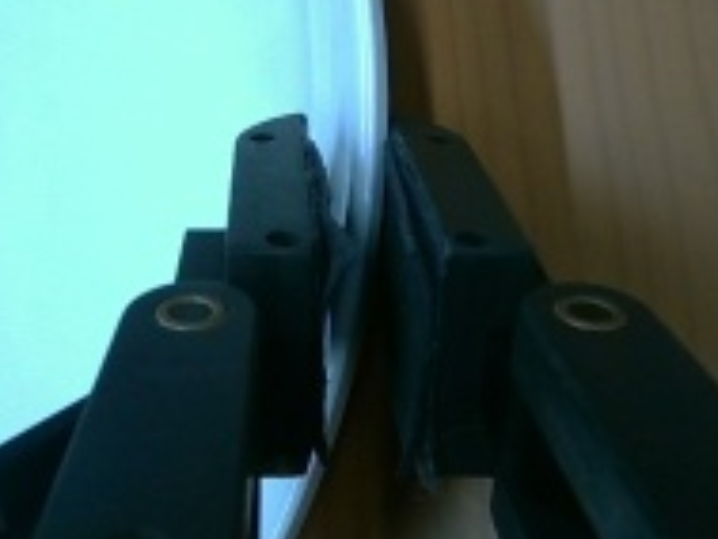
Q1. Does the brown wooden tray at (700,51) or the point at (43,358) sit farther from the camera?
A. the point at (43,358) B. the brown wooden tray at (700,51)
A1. A. the point at (43,358)

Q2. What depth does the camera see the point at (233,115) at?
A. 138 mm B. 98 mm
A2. A. 138 mm

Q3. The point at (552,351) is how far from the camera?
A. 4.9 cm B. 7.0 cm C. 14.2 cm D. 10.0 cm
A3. B. 7.0 cm

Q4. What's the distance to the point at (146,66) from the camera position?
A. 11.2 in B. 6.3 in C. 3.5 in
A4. B. 6.3 in

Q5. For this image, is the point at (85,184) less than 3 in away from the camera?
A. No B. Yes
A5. A. No

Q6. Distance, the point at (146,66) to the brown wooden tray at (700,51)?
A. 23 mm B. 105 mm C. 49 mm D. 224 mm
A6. B. 105 mm

